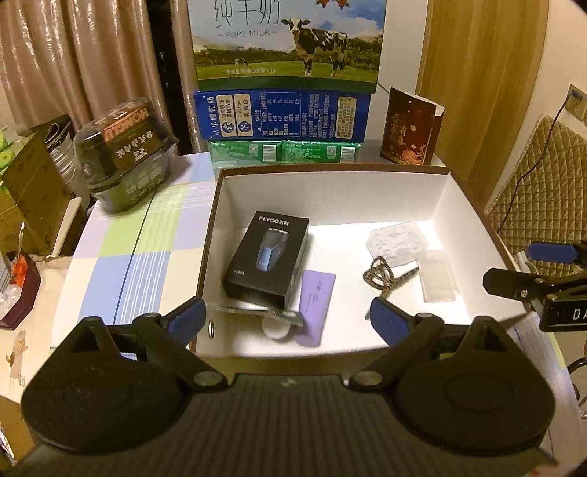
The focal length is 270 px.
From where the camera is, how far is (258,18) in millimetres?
287

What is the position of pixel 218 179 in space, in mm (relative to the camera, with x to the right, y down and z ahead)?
(-90, -69, 342)

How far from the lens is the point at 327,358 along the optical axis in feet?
0.638

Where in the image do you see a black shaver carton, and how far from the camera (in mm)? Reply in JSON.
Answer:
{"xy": [266, 259], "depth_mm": 344}

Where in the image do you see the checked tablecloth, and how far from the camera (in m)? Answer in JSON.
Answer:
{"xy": [139, 253], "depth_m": 0.406}

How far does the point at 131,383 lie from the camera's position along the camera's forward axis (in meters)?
0.051

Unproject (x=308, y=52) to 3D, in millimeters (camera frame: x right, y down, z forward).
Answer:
(29, -256, 325)

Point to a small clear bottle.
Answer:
[438, 275]

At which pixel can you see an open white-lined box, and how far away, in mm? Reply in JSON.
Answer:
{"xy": [330, 174], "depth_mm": 368}

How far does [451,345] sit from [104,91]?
1603 mm

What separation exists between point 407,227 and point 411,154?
0.208 metres

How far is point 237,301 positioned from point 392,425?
12.69 inches

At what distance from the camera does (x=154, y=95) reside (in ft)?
3.718

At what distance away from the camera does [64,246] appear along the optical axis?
87.3cm

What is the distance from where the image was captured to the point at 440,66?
49.5 cm

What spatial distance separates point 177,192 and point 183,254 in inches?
6.32

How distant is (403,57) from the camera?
1.825 ft

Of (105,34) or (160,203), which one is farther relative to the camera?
(105,34)

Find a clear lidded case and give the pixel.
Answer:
[398,240]

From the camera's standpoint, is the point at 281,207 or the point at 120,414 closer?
the point at 120,414

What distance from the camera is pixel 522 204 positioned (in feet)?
2.155

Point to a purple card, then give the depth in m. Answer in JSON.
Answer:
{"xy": [316, 303], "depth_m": 0.328}

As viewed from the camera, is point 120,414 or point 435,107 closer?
point 120,414
